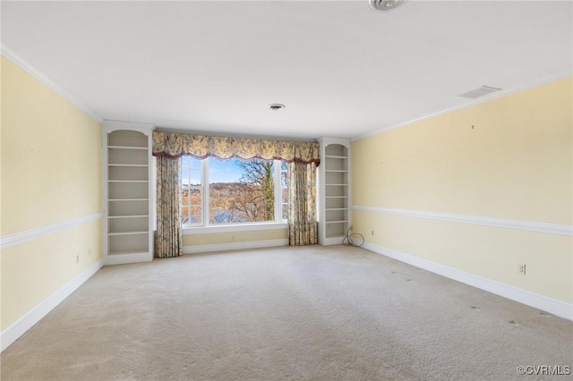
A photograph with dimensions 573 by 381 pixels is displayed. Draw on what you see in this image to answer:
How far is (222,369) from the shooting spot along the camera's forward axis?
6.49ft

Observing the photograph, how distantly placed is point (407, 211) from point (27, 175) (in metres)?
5.04

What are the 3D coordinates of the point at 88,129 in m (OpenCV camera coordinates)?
(-2.93, -0.91, 4.06)

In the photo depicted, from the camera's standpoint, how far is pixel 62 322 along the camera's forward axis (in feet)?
8.79

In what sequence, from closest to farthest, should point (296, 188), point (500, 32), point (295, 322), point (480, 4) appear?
point (480, 4) → point (500, 32) → point (295, 322) → point (296, 188)

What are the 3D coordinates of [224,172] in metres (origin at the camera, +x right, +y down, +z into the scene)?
(-1.32, -0.39, 5.85)

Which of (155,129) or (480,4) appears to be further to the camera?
(155,129)

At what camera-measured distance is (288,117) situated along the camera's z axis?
175 inches

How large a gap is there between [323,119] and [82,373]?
13.6 ft

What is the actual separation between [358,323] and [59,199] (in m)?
3.55

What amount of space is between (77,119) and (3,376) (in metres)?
2.98

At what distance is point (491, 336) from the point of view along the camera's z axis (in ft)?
7.85

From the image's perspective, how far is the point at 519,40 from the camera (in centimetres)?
216

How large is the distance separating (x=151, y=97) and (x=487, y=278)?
4809 mm

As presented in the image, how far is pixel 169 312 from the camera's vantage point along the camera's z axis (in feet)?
9.47

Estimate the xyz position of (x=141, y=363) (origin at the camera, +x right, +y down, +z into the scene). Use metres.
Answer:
(-1.09, 1.30, 2.06)

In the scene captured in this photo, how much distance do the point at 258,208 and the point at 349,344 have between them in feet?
13.6

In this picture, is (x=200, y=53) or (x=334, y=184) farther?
(x=334, y=184)

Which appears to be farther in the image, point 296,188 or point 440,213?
point 296,188

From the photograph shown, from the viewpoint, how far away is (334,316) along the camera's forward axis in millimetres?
2781

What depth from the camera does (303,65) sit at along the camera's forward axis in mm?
2584

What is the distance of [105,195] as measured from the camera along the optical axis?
15.3 ft

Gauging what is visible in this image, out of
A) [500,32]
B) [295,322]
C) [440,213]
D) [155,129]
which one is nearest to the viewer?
[500,32]
